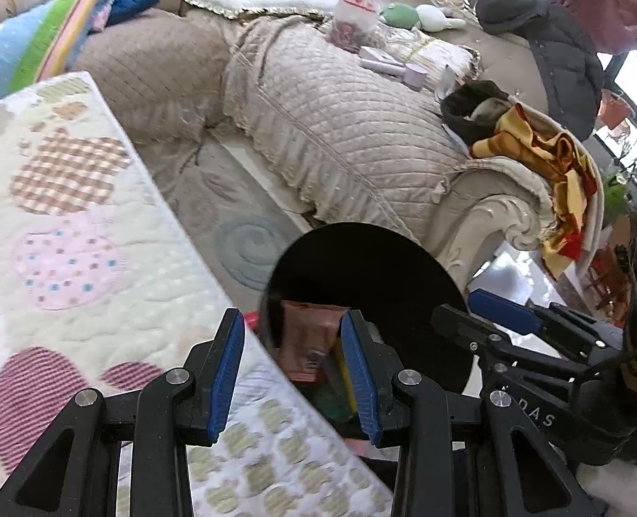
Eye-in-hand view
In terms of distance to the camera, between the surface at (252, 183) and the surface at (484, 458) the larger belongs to the surface at (252, 183).
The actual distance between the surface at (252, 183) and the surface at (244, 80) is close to 36.0 centimeters.
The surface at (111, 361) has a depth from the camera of 15.1 centimeters.
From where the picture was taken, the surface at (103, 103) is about 28.5 centimeters away.
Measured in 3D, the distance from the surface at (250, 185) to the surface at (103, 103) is 68.4 centimeters.
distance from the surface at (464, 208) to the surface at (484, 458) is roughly 62.1 centimeters
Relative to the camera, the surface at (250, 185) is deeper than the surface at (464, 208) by 36.7 centimeters.
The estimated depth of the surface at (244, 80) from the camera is 90.1 centimeters.
